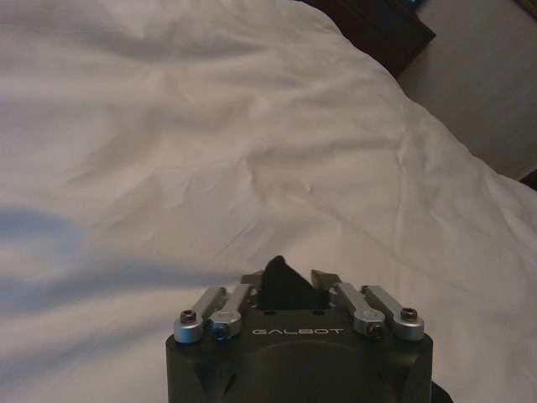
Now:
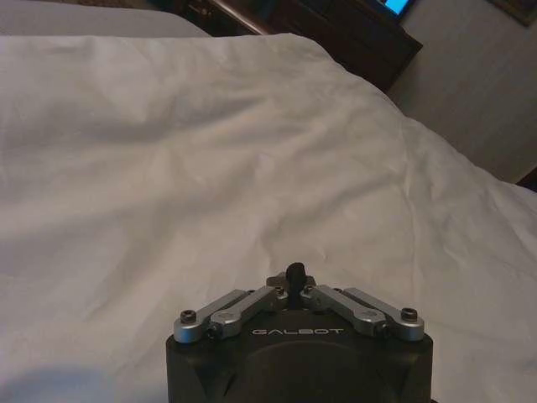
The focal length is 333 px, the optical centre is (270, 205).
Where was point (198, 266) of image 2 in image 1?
[182, 166]
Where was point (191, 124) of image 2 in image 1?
[190, 55]
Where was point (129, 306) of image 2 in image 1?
[110, 182]
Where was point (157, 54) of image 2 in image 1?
out of view
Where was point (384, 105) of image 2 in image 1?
[389, 83]
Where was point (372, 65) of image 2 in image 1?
[382, 50]
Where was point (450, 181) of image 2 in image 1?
[446, 160]
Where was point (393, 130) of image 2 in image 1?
[395, 105]
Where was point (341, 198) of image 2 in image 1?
[334, 148]
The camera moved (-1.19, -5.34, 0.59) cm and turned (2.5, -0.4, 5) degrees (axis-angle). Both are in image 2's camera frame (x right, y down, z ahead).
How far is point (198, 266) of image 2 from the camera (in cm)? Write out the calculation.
Same point in image 1: (182, 166)
Lens distortion: small
Without the rotation = (182, 166) rotated by (-2.5, 0.4, -5) degrees = (182, 188)
Parallax in y = 188 − 266 = -78 px
Pixels from centre = 188 − 205 = -17 px
Depth = (focal length × move down − pixels from centre × move ahead) ÷ parallax = (333 × (-5.34) − (-17) × 0.59) ÷ (-78) = (-1778.22 − (-10.03)) ÷ (-78) = -1768.19 ÷ (-78) = 22.7 cm
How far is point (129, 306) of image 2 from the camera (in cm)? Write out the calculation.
Same point in image 1: (110, 182)
Lens distortion: small
Without the rotation = (110, 182) rotated by (-2.5, 0.4, -5) degrees = (112, 210)
Parallax in y = 210 − 306 = -96 px
Pixels from centre = 210 − 205 = 5 px
Depth = (focal length × move down − pixels from centre × move ahead) ÷ parallax = (333 × (-5.34) − 5 × 0.59) ÷ (-96) = (-1778.22 − 2.95) ÷ (-96) = -1781.17 ÷ (-96) = 18.6 cm
